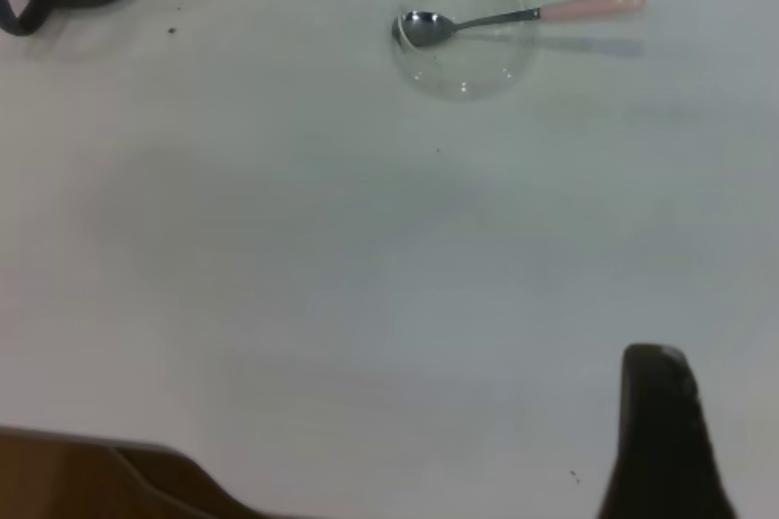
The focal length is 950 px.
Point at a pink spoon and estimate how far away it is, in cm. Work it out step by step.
Location: (425, 29)
Edge pixels: (402, 31), (641, 8)
Apparent size = sqrt((641 - 402)^2 + (31 - 8)^2) = 240 px
Physical size: about 14.2 cm
Distance from the camera = focal length * physical size / apparent size = 950 * 14.2 / 240 = 56.2 cm
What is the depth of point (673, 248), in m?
0.498
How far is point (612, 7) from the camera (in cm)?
56.4
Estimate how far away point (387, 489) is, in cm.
44.6
